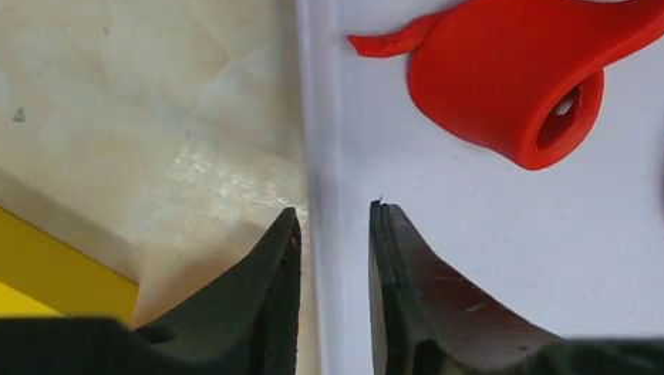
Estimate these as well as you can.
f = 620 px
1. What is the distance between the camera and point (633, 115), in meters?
0.167 meters
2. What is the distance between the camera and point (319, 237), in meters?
0.178 meters
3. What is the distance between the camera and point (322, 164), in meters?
0.168 meters
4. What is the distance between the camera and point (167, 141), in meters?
0.163 meters
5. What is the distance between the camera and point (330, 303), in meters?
0.189 meters
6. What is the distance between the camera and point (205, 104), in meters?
0.159 meters
